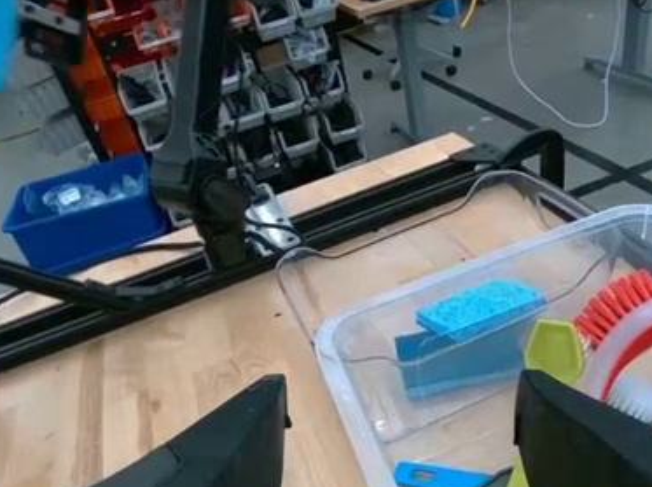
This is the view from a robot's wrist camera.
finger-to-light-blue sponge seen at (x=497, y=302) gap = 30.1 centimeters
